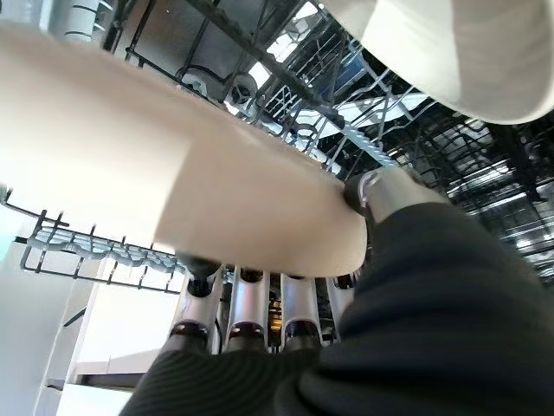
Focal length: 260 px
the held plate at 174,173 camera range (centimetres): 7.4
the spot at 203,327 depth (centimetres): 9.2
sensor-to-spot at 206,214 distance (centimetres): 8.0
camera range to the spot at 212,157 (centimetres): 7.6
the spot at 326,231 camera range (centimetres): 9.7
